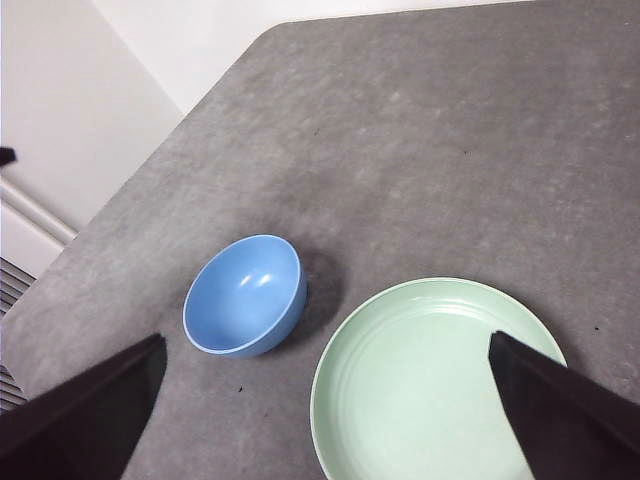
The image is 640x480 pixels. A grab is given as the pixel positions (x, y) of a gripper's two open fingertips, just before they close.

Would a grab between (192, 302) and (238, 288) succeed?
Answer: Yes

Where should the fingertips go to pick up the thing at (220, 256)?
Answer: [[264, 291], [312, 246]]

